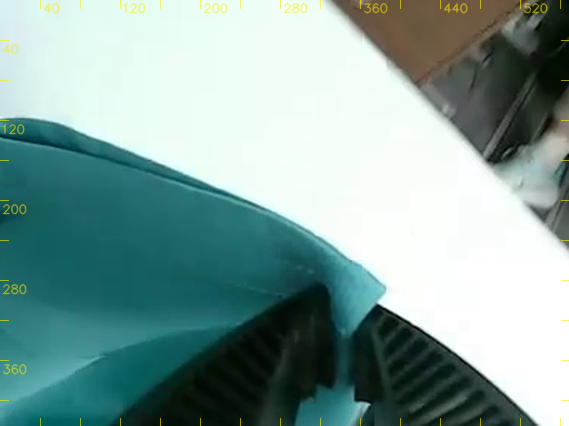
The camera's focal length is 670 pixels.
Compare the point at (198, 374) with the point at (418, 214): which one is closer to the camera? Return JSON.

{"estimate": "point at (198, 374)"}

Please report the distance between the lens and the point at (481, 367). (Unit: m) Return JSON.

{"estimate_m": 0.464}

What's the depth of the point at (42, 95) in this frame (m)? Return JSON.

{"estimate_m": 0.399}

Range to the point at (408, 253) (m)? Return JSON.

{"estimate_m": 0.471}

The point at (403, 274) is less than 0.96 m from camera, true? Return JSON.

{"estimate": true}

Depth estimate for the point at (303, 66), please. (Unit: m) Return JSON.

{"estimate_m": 0.488}

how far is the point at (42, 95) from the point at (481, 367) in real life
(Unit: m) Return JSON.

{"estimate_m": 0.329}

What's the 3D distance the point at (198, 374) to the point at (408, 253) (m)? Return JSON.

{"estimate_m": 0.375}

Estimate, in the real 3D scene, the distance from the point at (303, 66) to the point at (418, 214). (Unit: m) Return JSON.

{"estimate_m": 0.136}

